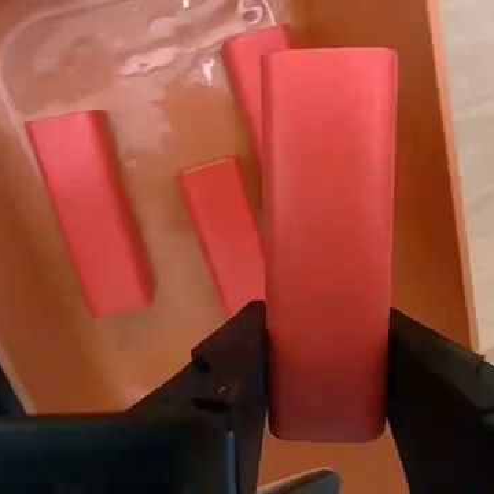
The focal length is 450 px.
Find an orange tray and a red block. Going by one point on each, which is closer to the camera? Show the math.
Orange tray: at (29, 339), depth ~ 14.4 cm
Red block: at (330, 235), depth ~ 8.2 cm
Depths: 8.2 < 14.4
Closer to the camera: red block
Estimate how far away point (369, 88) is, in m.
0.08
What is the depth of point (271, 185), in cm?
8.2
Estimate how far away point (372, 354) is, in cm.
8.5
